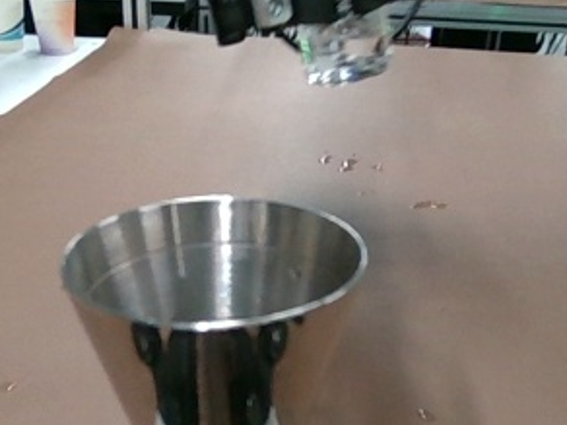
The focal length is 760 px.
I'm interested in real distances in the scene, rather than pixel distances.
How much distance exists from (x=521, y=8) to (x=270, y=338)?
1.881 meters

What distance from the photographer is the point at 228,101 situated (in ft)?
3.116

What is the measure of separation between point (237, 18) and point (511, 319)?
264 millimetres

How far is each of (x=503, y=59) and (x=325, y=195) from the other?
0.688m

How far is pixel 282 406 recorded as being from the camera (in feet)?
0.348

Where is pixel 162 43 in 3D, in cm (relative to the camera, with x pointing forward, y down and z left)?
(125.0, -27.6, 20.0)

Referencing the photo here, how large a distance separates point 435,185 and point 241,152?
0.202m

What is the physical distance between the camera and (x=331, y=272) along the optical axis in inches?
4.71

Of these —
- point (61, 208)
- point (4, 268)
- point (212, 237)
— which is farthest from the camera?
point (61, 208)

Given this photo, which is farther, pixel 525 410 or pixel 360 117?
pixel 360 117

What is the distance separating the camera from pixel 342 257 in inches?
4.62

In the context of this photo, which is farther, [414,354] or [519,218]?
[519,218]

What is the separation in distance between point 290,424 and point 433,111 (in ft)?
2.861

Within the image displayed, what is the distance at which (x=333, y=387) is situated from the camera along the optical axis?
421mm

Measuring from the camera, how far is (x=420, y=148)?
0.817m

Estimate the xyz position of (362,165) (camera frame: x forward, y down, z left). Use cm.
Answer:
(75.8, -4.6, -7.8)

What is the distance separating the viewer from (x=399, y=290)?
1.733ft

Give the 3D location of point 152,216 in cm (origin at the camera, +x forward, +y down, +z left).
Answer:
(12.7, 0.1, 2.2)

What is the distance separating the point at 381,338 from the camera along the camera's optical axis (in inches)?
18.45

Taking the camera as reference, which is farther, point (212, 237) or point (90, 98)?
point (90, 98)

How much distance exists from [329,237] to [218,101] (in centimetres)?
84.3

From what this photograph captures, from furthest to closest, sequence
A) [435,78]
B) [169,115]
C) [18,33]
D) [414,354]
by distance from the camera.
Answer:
1. [18,33]
2. [435,78]
3. [169,115]
4. [414,354]

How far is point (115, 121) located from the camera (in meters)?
0.863
